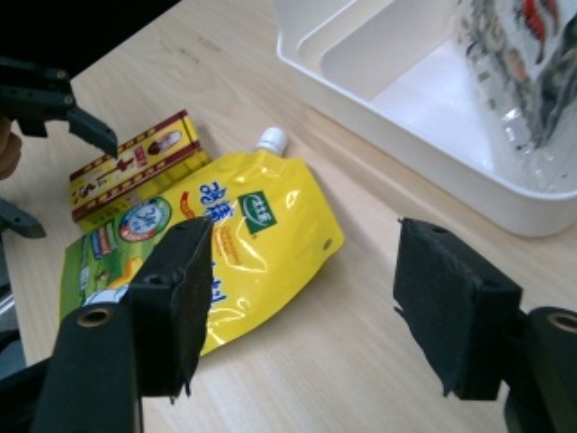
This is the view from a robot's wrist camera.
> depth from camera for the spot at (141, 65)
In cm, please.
46.0 centimetres.
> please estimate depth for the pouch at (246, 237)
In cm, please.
25.3 centimetres.
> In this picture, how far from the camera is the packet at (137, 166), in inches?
12.4 inches.
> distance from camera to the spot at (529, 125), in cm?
20.1 centimetres.
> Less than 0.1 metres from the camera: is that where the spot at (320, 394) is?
No.
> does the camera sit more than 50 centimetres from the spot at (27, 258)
No.
